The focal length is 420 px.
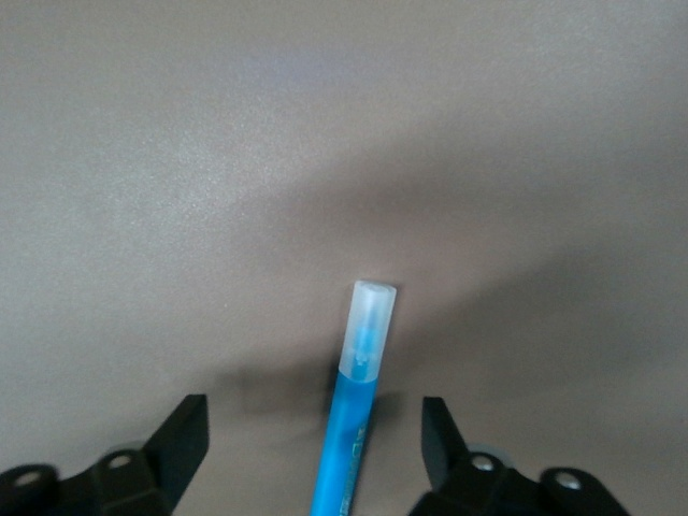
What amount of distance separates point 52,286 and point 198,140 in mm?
83

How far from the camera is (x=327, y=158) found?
0.152 m

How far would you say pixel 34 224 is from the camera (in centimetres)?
15.9

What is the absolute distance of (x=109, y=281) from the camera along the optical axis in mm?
162

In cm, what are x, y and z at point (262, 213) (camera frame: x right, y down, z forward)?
(-3.1, -1.7, 15.6)

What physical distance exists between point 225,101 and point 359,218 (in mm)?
64

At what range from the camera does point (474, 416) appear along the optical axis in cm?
16.8

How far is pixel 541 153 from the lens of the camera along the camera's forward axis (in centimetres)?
15.0

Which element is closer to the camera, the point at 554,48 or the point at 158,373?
the point at 554,48

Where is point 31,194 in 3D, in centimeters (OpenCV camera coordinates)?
(-12.0, -2.5, 15.7)

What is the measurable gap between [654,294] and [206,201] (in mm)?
174

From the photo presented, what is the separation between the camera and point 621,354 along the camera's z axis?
0.533 feet

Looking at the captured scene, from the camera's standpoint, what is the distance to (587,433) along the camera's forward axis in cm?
16.9

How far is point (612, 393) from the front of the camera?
0.165 metres

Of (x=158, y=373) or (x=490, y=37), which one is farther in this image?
(x=158, y=373)

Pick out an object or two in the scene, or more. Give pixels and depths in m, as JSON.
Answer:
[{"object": "blue marker", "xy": [358, 409], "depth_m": 0.156}]

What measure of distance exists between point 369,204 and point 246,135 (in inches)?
2.02
